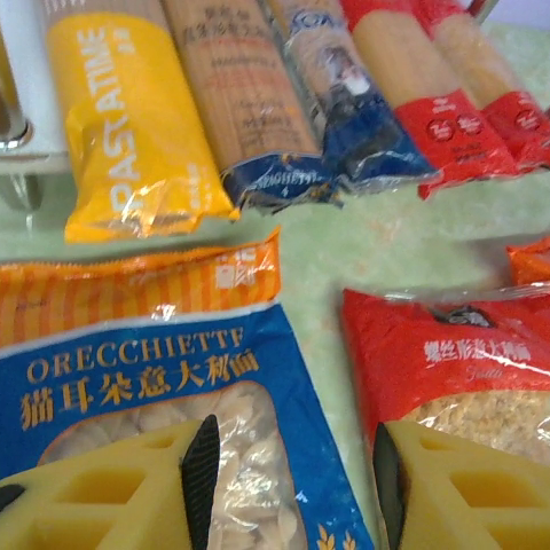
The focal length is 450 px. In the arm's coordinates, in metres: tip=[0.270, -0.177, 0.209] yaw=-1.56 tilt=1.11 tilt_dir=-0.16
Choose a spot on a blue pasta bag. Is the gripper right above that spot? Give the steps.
Blue pasta bag: at (100, 354)
Where the gripper would land: (183, 503)
Gap right in the picture: about -0.057 m
Gap up in the picture: about 0.062 m
Picture right, in the arm's axes = (cos(yaw), sin(yaw)) = (cos(-1.56), sin(-1.56)) = (0.011, -1.000)
Picture up, in the arm's axes = (-sin(yaw), cos(yaw)) = (1.000, 0.011)
Move = gap right * picture right + gap up * picture up = -0.057 * (0.011, -1.000) + 0.062 * (1.000, 0.011) = (0.061, 0.058) m
New position = tip + move = (0.270, -0.177) + (0.061, 0.058) = (0.331, -0.119) m
Distance to move = sqrt(0.061^2 + 0.058^2) = 0.084 m
Lined up (within 0.02 m)? 0.084 >= 0.02, so no
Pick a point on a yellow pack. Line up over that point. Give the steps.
Yellow pack: at (146, 172)
Where the gripper would land: (183, 503)
Gap right in the picture: about -0.052 m
Gap up in the picture: about 0.140 m
Picture right, in the arm's axes = (cos(yaw), sin(yaw)) = (cos(-1.56), sin(-1.56)) = (0.011, -1.000)
Picture up, in the arm's axes = (-sin(yaw), cos(yaw)) = (1.000, 0.011)
Move = gap right * picture right + gap up * picture up = -0.052 * (0.011, -1.000) + 0.140 * (1.000, 0.011) = (0.139, 0.054) m
New position = tip + move = (0.270, -0.177) + (0.139, 0.054) = (0.409, -0.123) m
Distance to move = sqrt(0.139^2 + 0.054^2) = 0.149 m
Lined up already (within 0.02 m)? 0.149 >= 0.02, so no
